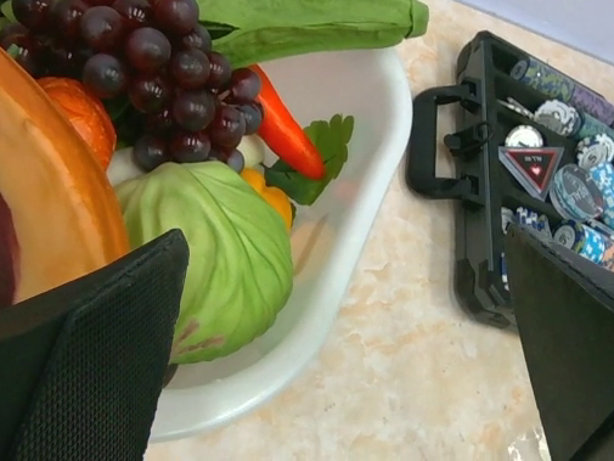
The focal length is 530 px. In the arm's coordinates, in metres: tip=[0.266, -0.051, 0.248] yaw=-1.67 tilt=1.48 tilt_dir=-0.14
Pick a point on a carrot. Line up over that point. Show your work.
Carrot: at (285, 138)
Spot straight below the gripper: (238, 336)
Gap right in the picture ≈ 0.028 m
Gap up in the picture ≈ 0.152 m
Picture right, in the arm's axes = (cos(yaw), sin(yaw)) = (cos(-1.67), sin(-1.67)) = (-0.099, -0.995)
Picture up, in the arm's axes = (-sin(yaw), cos(yaw)) = (0.995, -0.099)
Move = gap right · picture right + gap up · picture up = 0.028 · (-0.099, -0.995) + 0.152 · (0.995, -0.099) = (0.148, -0.043) m
Target = tip + move = (0.266, -0.051) + (0.148, -0.043) = (0.414, -0.094) m
Distance to move = √(0.148² + (-0.043)²) = 0.154 m
Lined up to begin with (within 0.02 m)? 0.154 ≥ 0.02, so no
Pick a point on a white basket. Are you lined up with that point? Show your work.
White basket: at (349, 83)
Spot straight below the gripper: (238, 336)
Gap right in the picture ≈ 0.057 m
Gap up in the picture ≈ 0.179 m
Picture right, in the arm's axes = (cos(yaw), sin(yaw)) = (cos(-1.67), sin(-1.67)) = (-0.099, -0.995)
Picture up, in the arm's axes = (-sin(yaw), cos(yaw)) = (0.995, -0.099)
Move = gap right · picture right + gap up · picture up = 0.057 · (-0.099, -0.995) + 0.179 · (0.995, -0.099) = (0.172, -0.074) m
Target = tip + move = (0.266, -0.051) + (0.172, -0.074) = (0.438, -0.125) m
Distance to move = √(0.172² + (-0.074)²) = 0.187 m
Lined up (within 0.02 m)? 0.187 ≥ 0.02, so no
